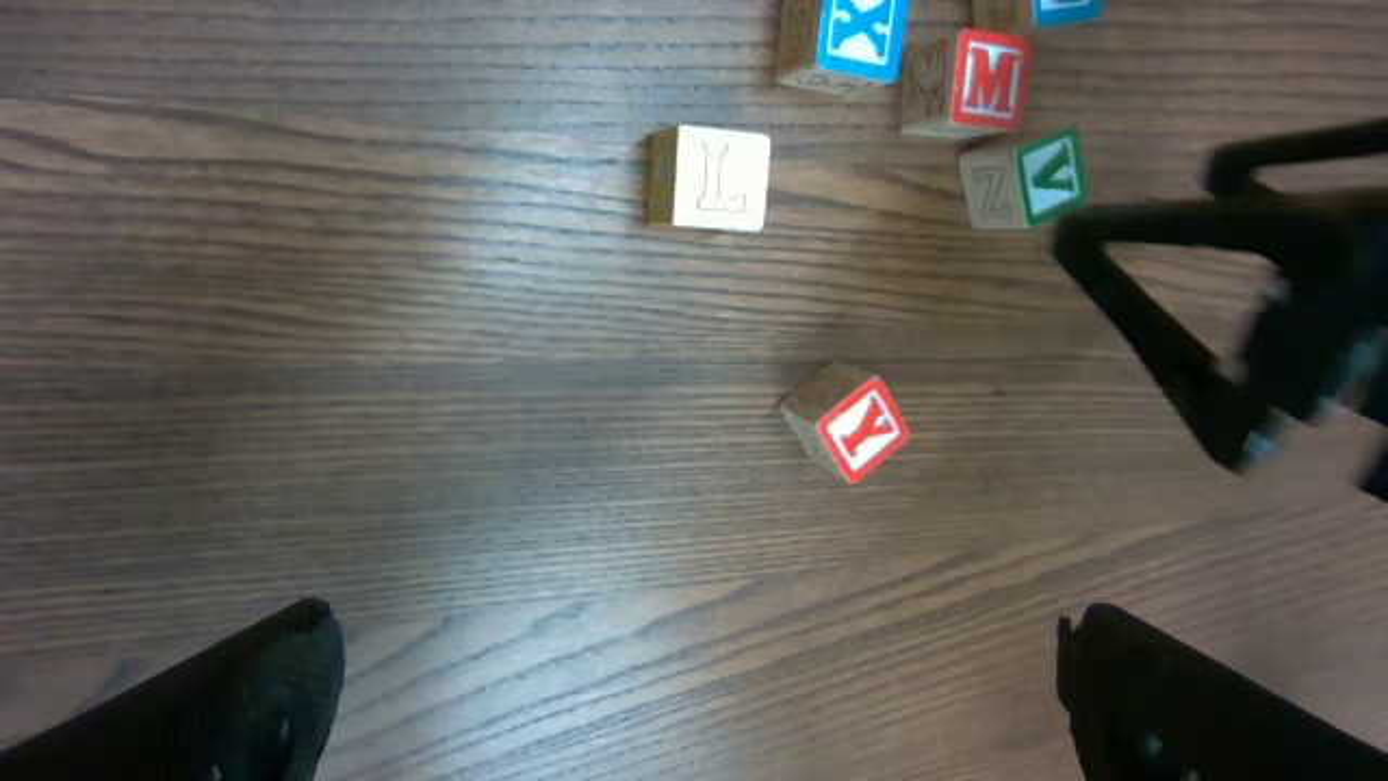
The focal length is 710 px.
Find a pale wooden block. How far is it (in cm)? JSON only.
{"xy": [840, 42], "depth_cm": 21.7}
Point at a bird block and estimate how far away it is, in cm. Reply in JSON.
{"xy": [840, 411], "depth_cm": 24.8}
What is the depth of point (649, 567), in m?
0.271
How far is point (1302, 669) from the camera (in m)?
0.439
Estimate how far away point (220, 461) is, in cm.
21.3
